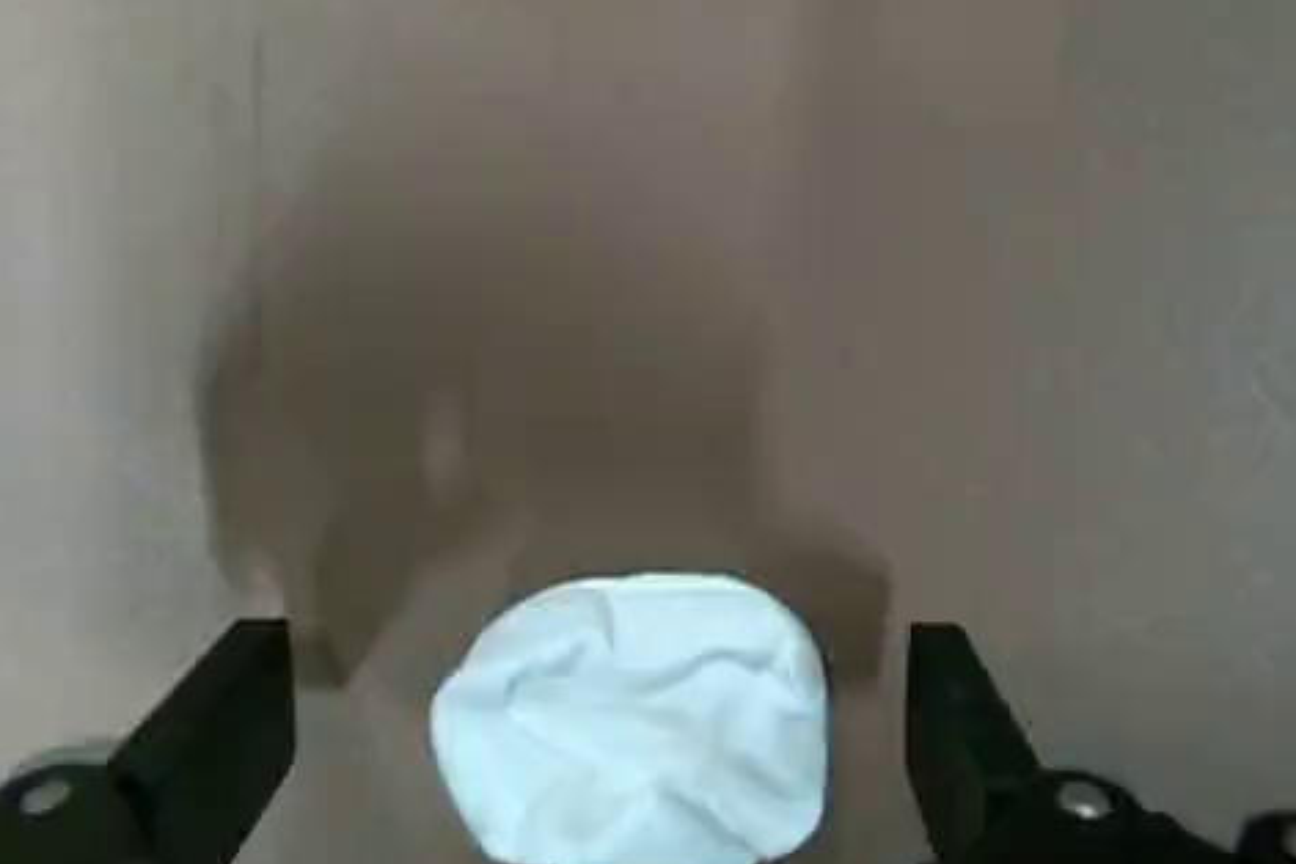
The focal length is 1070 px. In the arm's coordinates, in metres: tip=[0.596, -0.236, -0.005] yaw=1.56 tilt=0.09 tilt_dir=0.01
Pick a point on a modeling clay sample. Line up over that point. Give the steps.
Modeling clay sample: at (634, 719)
Where the gripper would land: (606, 642)
Error right in the image ≈ 0.005 m
Error up in the image ≈ 0.001 m
Image right, in the arm's axes = (cos(yaw), sin(yaw)) = (cos(1.56), sin(1.56)) = (0.011, 1.000)
Image up, in the arm's axes = (-sin(yaw), cos(yaw)) = (-1.000, 0.011)
Move = error right × image right + error up × image up = 0.005 × (0.011, 1.000) + 0.001 × (-1.000, 0.011) = (-0.001, 0.005) m
New position = tip + move = (0.596, -0.236) + (-0.001, 0.005) = (0.595, -0.231) m
Length of the move = √((-0.001)² + 0.005²) = 0.005 m
Already lined up (within 0.02 m)? 0.005 < 0.02, so yes
